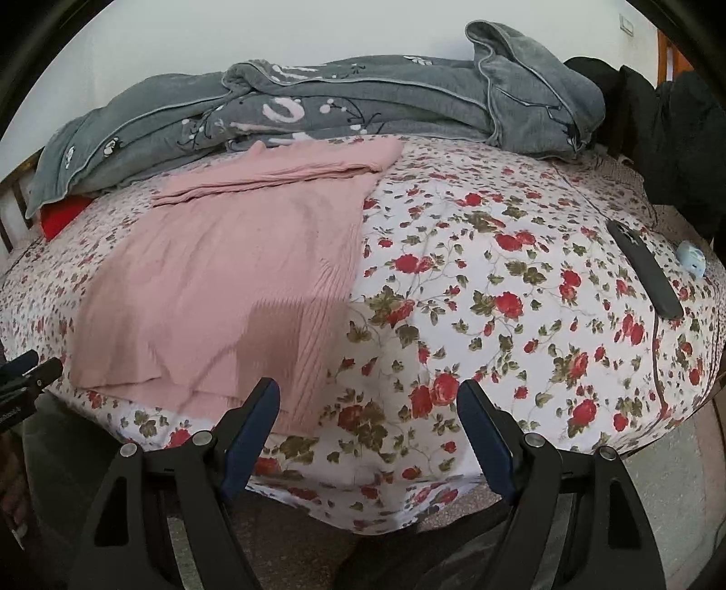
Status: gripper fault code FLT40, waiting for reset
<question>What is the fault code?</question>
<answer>FLT40</answer>
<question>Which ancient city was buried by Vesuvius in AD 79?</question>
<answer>Pompeii</answer>
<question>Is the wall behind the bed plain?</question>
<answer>Yes, the wall is mostly plain and pale.</answer>
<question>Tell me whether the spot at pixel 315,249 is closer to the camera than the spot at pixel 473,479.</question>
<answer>no</answer>
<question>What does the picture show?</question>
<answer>A wide-angle view of a bed with a red-flowered sheet, a pink garment laid out on it, a bunched-up grey blanket at the back and dark gripper jaws in front.</answer>
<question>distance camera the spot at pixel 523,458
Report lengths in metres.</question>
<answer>0.064 meters</answer>
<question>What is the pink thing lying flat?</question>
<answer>A piece of knitted clothing</answer>
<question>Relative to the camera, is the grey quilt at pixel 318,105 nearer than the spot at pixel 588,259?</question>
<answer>no</answer>
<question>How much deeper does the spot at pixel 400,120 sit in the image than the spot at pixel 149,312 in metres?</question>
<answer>0.313 meters</answer>
